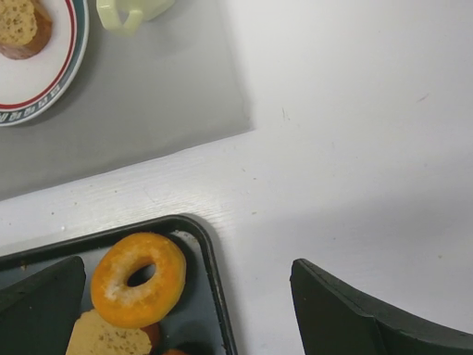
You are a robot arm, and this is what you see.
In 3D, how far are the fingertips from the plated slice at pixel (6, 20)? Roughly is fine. around 37 cm
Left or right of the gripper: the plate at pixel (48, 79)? left
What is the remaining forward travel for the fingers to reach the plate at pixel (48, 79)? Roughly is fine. around 28 cm
